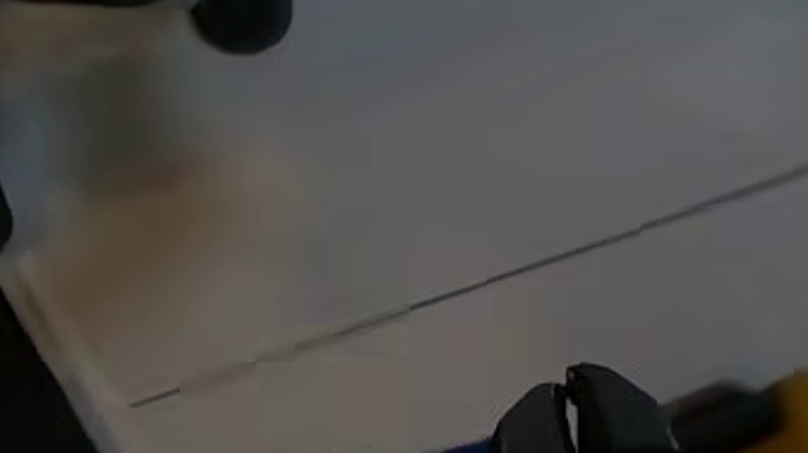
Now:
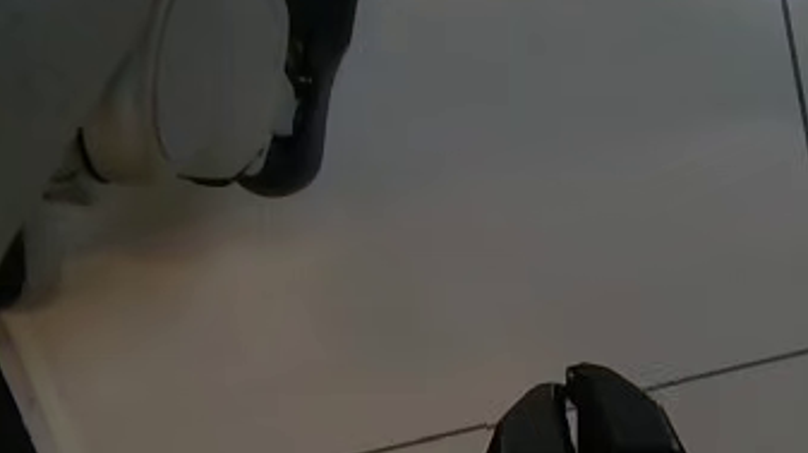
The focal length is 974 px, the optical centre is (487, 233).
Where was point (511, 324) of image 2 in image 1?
[516, 169]
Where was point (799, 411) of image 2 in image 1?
out of view
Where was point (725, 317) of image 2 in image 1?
[737, 138]
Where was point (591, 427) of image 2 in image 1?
on the gripper
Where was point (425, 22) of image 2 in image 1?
out of view
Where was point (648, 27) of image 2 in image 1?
out of view
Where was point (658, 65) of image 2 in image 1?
out of view
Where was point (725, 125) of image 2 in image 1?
out of view
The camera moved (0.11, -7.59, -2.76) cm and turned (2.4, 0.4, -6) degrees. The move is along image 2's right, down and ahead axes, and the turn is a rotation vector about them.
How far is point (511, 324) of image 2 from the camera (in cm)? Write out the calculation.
In image 1: (516, 169)
Lens distortion: small
With the camera's turn undone = (516, 169) rotated by (-2.4, -0.4, 6) degrees = (514, 213)
Shift in y = 213 - 324 = -111 px
Pixels from centre = 213 - 233 = -20 px
Depth = (focal length × move down - pixels from centre × move ahead) / shift = (974 × (-7.59) - (-20) × (-2.76)) / (-111) = (-7392.66 - 55.2) / (-111) = -7447.86 / (-111) = 67.1 cm
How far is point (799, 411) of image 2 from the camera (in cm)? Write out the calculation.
In image 1: out of view, so can't triangulate
Depth ≈ 67.9 cm
